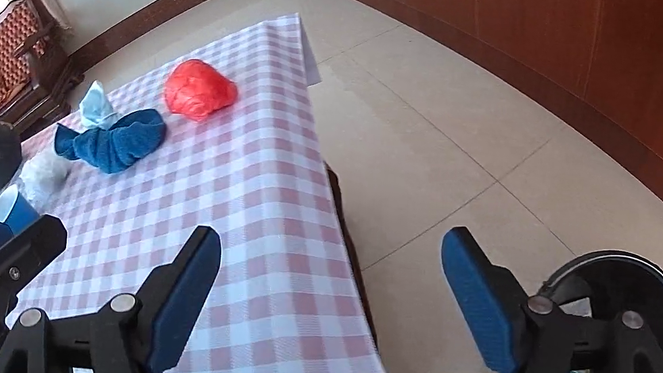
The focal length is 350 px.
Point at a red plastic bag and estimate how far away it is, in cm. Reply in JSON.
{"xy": [196, 90], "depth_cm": 31.9}
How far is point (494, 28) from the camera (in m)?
0.86
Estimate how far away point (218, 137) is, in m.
0.33
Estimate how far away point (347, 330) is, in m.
0.19
